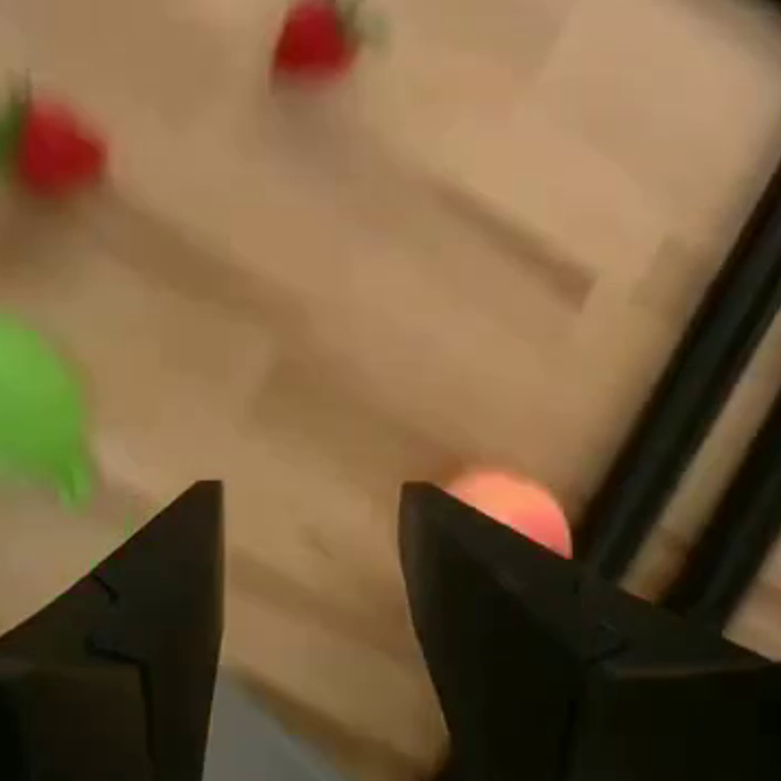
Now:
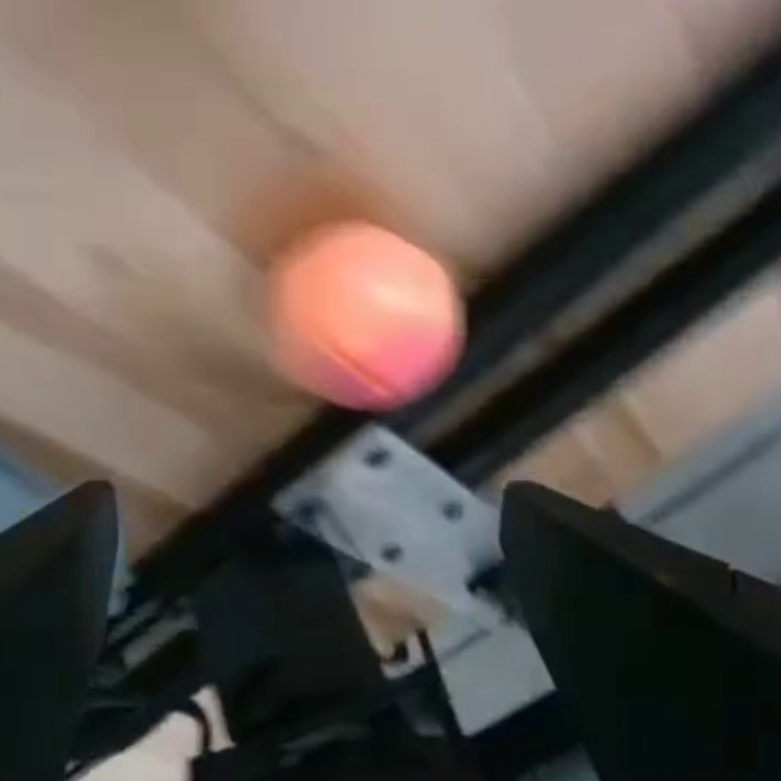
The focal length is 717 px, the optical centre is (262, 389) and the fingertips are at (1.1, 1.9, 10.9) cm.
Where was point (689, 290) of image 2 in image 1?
[757, 496]
